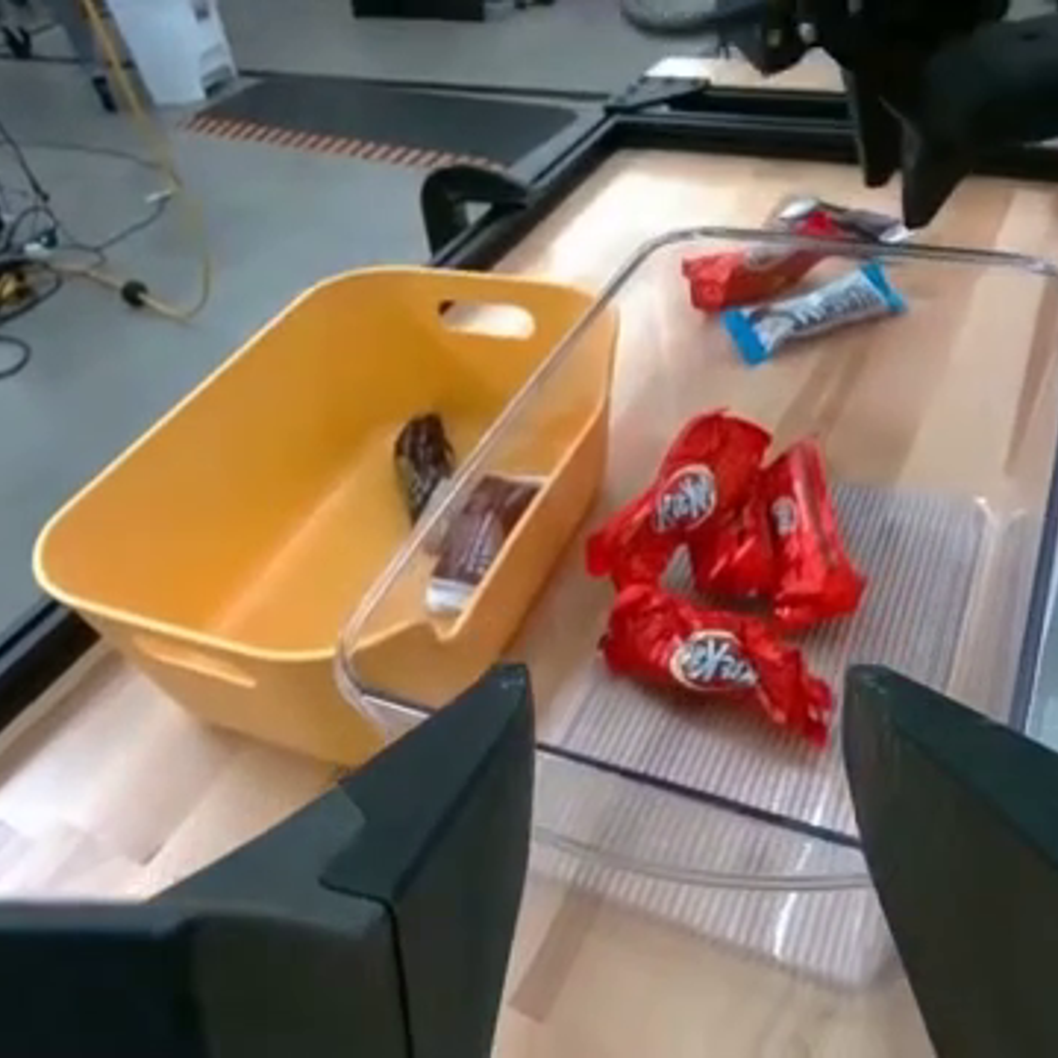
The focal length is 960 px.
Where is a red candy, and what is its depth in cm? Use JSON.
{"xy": [686, 648], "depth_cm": 31.9}
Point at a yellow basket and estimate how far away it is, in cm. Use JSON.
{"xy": [227, 539], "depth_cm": 37.8}
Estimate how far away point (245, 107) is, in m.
3.57
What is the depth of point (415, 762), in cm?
7.9
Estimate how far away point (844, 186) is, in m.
0.60
